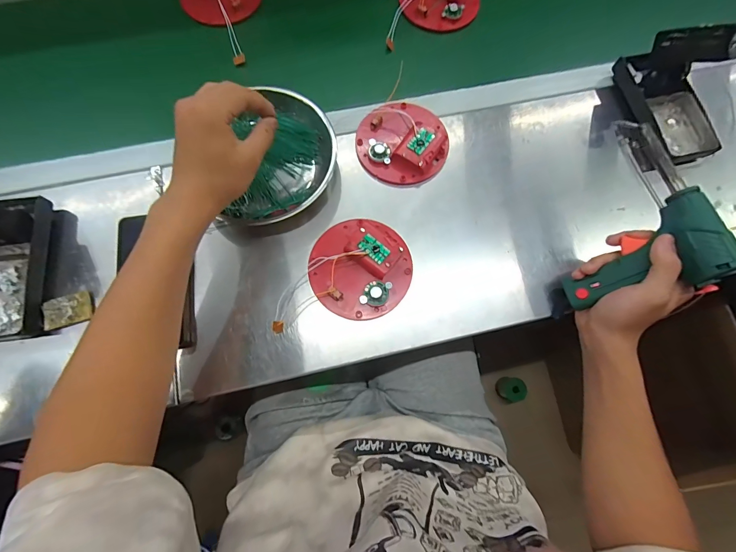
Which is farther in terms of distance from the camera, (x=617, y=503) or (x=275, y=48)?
(x=275, y=48)

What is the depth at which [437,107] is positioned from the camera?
491mm

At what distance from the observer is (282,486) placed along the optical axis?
387mm

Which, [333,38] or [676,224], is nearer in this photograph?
[676,224]

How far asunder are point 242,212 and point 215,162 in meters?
0.122

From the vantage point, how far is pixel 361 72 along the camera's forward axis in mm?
560

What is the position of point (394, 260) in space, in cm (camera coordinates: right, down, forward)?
(3.1, -1.8, 39.1)

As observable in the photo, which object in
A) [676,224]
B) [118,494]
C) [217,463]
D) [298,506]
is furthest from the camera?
[217,463]

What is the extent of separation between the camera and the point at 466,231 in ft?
1.396

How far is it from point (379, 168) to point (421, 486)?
1.235ft

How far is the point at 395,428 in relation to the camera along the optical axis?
429 millimetres

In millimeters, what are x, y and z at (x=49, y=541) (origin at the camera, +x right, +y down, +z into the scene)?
(-180, 150, 191)

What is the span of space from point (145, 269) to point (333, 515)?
12.09 inches

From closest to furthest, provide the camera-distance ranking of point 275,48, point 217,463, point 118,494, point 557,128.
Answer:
1. point 118,494
2. point 557,128
3. point 275,48
4. point 217,463

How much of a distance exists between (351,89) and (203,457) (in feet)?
3.502

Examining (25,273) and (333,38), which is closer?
(25,273)

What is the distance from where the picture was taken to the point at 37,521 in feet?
0.665

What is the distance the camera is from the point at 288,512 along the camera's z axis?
1.200 ft

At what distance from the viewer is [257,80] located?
1.791 feet

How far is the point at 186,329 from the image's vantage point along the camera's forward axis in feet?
1.258

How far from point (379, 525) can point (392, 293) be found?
22.3cm

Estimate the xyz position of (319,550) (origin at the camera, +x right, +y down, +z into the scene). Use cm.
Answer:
(-4.6, 26.2, 32.2)

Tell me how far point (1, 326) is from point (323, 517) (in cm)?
40.8
